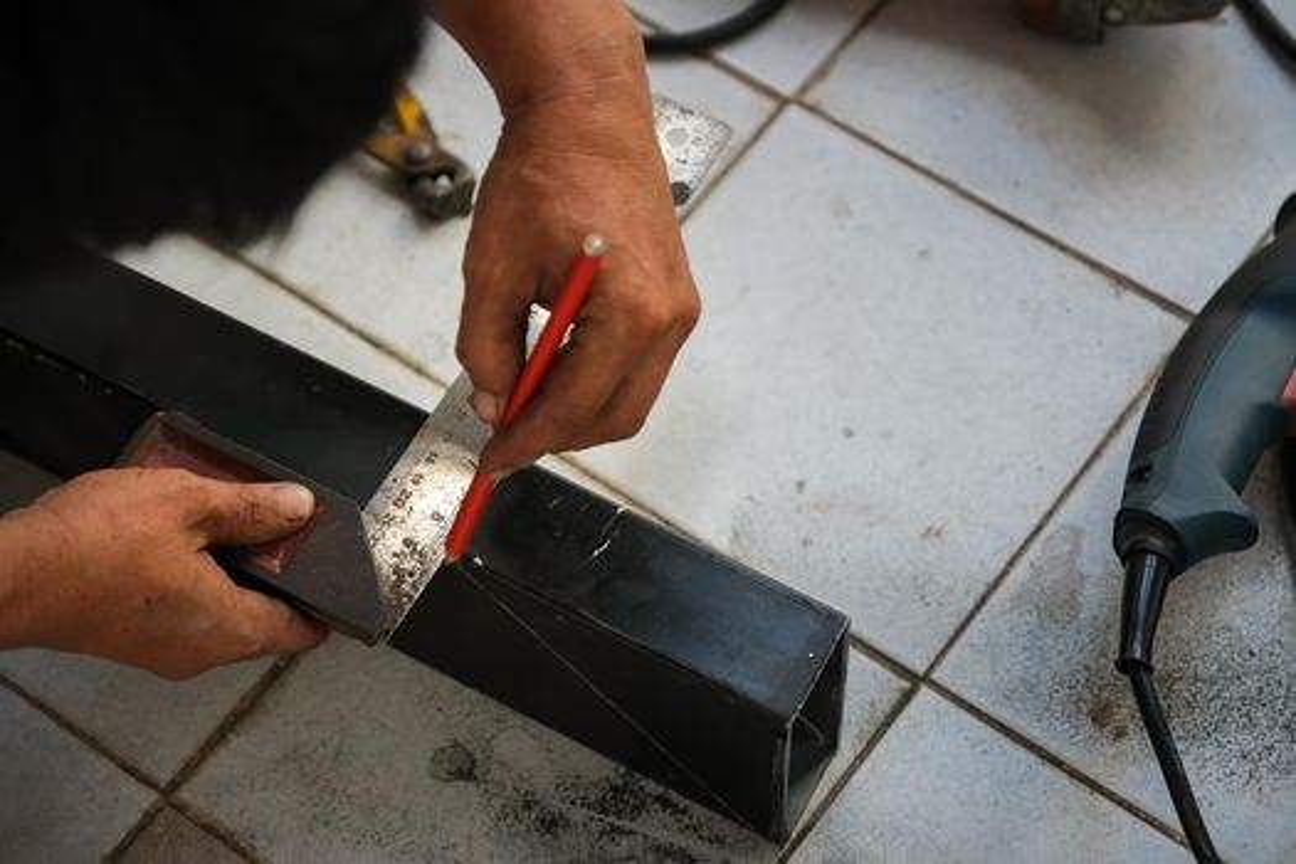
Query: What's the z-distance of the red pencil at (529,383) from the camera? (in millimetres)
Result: 1012
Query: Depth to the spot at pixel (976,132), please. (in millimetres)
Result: 1390
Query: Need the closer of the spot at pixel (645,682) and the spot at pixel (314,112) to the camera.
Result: spot at pixel (314,112)
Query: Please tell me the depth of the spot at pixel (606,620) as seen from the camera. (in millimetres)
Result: 1084
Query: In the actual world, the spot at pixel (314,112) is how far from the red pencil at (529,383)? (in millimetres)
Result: 227
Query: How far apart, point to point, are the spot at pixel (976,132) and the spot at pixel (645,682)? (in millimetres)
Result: 450
